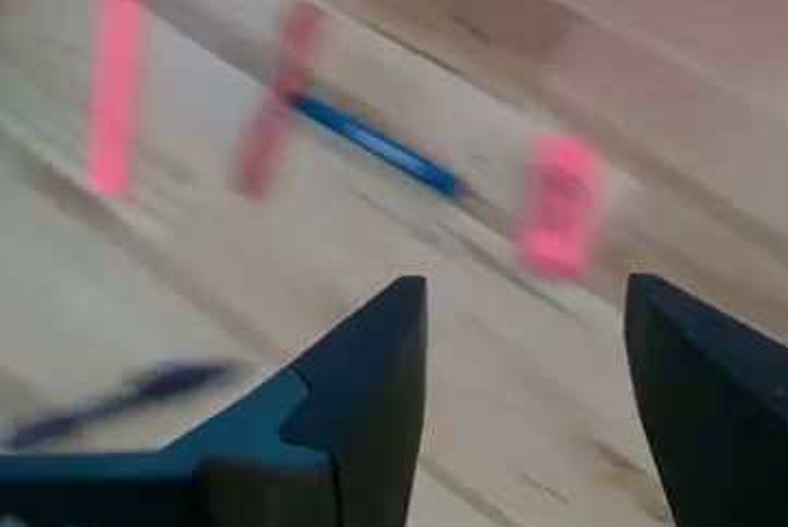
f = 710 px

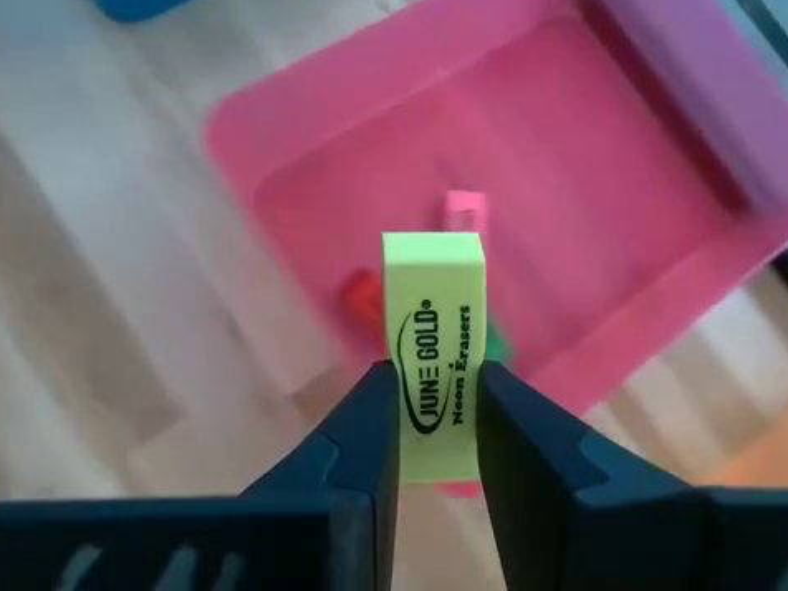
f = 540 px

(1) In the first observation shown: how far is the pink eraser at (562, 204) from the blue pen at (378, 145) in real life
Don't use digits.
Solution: eight centimetres
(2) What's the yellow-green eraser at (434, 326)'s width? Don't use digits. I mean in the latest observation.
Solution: two centimetres
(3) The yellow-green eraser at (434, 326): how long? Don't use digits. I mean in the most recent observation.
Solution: five centimetres
